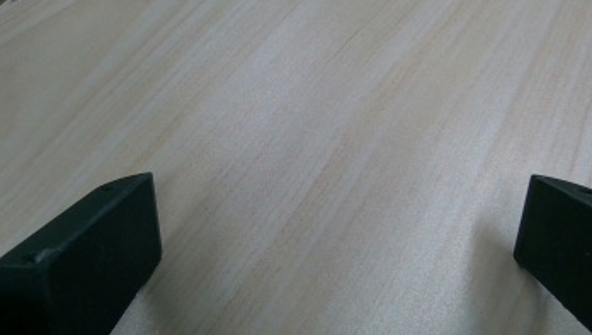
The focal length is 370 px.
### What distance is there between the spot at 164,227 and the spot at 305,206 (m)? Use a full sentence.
The estimated distance from the spot at 305,206 to the spot at 164,227 is 0.039 meters.

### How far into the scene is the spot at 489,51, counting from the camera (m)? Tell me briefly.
The depth at the spot at 489,51 is 0.127 meters.

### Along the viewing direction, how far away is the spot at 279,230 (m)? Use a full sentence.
Looking through the camera, the spot at 279,230 is about 0.101 meters away.

